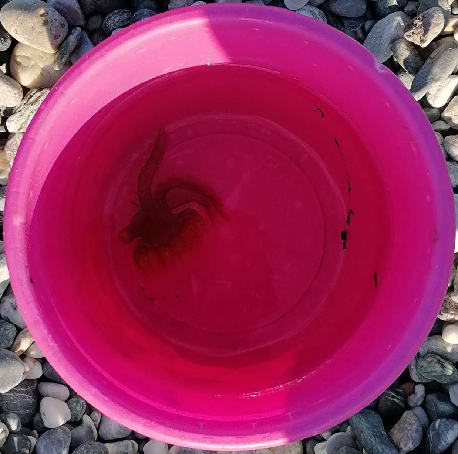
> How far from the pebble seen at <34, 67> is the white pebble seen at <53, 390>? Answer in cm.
24.8cm
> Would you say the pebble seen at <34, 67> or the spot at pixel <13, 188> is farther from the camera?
the pebble seen at <34, 67>
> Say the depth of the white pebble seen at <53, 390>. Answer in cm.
59.3cm
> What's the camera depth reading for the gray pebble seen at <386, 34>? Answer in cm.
61.1cm
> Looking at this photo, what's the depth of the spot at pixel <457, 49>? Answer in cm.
59.4cm
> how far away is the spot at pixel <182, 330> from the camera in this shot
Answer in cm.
60.7cm
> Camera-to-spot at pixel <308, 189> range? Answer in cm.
62.1cm
